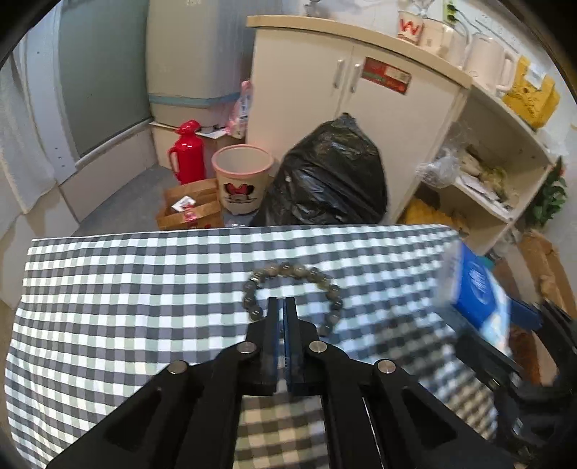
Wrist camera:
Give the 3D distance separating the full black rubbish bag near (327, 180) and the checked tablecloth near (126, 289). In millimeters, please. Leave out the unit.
617
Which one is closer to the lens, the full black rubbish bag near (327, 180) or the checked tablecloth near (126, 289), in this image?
checked tablecloth
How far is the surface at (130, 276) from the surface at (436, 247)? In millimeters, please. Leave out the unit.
336
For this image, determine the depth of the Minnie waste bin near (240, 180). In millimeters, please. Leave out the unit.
762
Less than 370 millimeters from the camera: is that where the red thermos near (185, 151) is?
No
